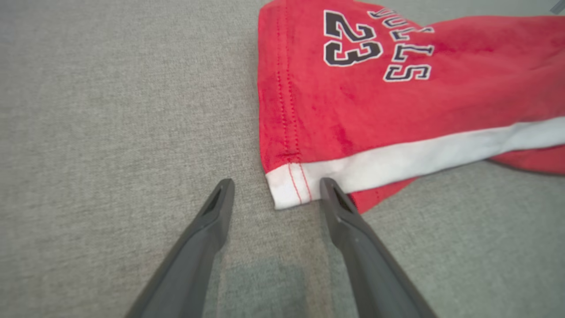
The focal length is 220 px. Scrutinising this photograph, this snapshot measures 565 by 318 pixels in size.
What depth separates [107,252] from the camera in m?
0.084

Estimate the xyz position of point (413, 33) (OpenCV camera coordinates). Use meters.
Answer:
(0.076, -0.078, 0.124)

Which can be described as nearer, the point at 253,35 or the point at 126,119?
the point at 126,119

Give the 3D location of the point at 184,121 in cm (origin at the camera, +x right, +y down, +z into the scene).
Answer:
(-5.4, -2.5, 11.6)

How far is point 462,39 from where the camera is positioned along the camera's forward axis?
12.5 cm

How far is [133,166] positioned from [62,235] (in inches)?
1.52

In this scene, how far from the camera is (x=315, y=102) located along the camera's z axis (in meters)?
0.111

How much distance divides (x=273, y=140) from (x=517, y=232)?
15.3 centimetres

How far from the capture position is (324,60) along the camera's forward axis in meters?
0.119

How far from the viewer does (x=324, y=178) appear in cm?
10.2

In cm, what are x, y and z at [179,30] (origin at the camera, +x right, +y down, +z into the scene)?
(-7.6, -10.1, 15.5)

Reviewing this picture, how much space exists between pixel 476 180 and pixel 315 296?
122 millimetres

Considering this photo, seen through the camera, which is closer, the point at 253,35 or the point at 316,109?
the point at 316,109

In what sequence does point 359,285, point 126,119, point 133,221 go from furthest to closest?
point 126,119, point 133,221, point 359,285

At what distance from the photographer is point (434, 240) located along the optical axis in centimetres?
11.0

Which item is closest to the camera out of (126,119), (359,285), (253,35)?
(359,285)

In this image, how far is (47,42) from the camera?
0.439ft

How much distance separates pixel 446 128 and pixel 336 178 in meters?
0.061

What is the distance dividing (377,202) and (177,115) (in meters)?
0.116

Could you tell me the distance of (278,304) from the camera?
87mm

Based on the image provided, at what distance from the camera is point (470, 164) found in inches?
5.28

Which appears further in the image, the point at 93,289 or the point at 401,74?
the point at 401,74

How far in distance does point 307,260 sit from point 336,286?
1.6cm
